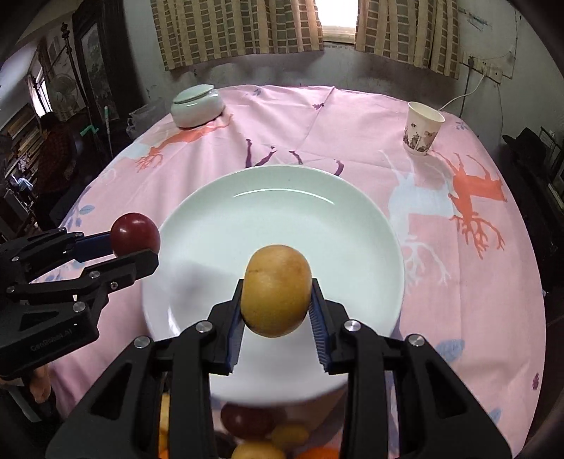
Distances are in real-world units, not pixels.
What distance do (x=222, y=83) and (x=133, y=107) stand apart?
76.9 centimetres

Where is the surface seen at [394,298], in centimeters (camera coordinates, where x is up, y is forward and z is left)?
(-5.6, 15.6, -9.6)

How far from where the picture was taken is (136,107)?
1.166 m

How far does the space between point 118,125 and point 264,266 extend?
69.67 inches

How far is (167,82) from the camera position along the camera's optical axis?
1.053 m

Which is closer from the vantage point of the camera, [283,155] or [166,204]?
[166,204]

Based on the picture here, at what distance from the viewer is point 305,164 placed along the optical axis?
0.310 meters

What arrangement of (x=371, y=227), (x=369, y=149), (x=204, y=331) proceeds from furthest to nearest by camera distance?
(x=369, y=149)
(x=371, y=227)
(x=204, y=331)

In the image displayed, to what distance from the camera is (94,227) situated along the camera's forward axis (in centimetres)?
28.3

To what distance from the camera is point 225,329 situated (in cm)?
7.9

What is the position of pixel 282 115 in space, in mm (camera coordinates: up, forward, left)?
(249, 424, -8)

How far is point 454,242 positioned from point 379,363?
23.7 centimetres

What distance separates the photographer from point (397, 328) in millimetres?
165

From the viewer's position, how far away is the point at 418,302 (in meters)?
0.175

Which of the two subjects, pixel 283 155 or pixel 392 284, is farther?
pixel 283 155

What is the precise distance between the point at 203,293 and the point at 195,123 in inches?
16.72

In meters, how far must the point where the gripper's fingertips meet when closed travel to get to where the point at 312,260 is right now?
0.091

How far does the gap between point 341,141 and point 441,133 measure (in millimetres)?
261

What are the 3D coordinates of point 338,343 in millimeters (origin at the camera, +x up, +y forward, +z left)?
(-42, 71, -22)

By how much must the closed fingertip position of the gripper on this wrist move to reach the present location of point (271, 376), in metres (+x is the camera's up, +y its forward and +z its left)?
(-0.081, 0.018, 0.008)

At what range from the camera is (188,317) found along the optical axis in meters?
0.185

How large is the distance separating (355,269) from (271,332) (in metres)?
0.134

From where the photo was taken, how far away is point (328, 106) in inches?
17.05

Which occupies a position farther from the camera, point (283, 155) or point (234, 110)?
point (234, 110)

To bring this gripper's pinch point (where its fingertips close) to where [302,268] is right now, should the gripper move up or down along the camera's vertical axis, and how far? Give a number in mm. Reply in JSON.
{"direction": "up", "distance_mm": 19}

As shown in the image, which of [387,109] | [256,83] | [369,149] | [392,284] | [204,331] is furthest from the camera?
[256,83]

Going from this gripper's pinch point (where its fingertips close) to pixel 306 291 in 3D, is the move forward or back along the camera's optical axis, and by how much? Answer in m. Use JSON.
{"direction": "back", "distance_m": 0.035}
